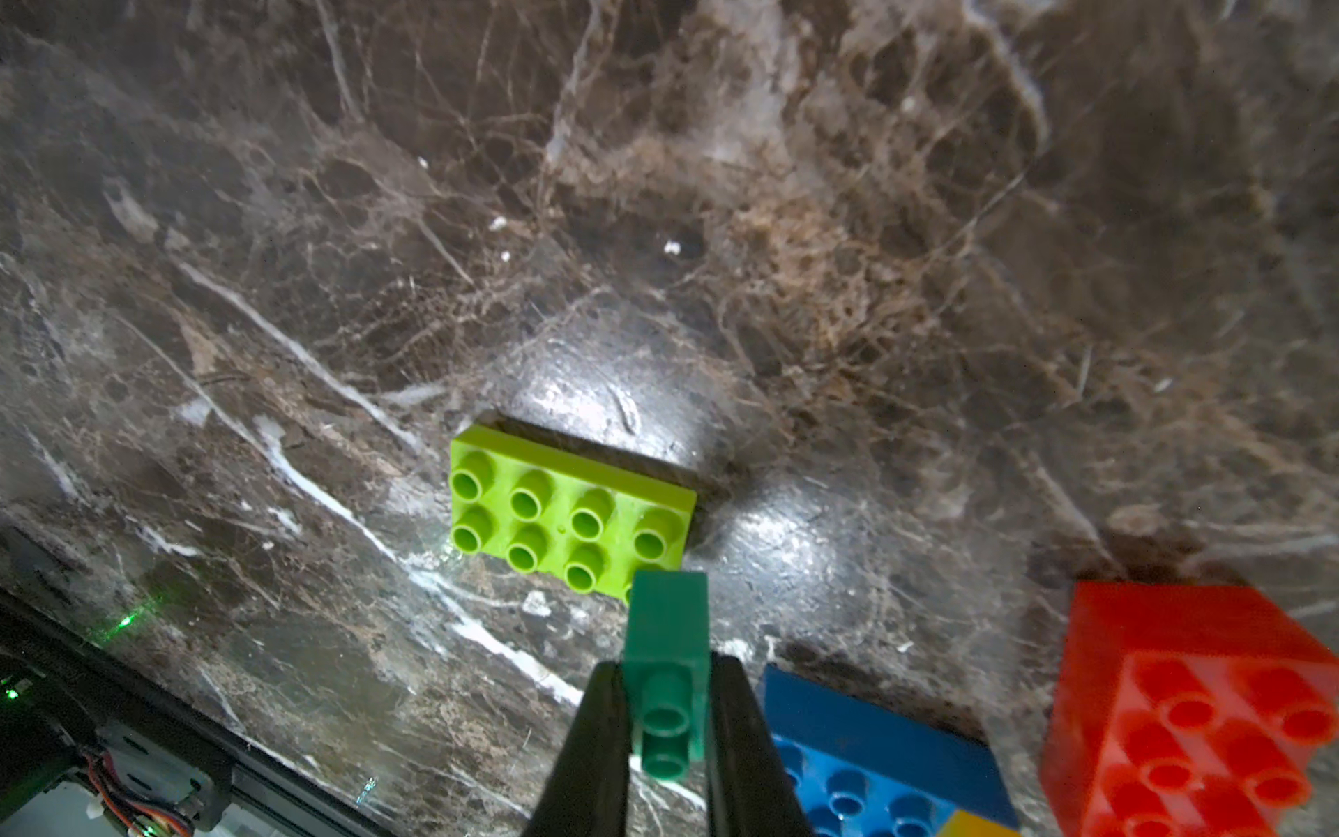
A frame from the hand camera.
Which side of the lime brick at [574, 518], right or left in the camera view, faces away from the blue brick at [858, 754]? left
If this photo were mirrored horizontally, which would appear on the right, the blue brick at [858, 754] or the lime brick at [574, 518]? the lime brick
In a y-up frame laid over the photo, is the y component of the offset vector from the lime brick at [574, 518] toward the blue brick at [858, 754] negative or positive? negative
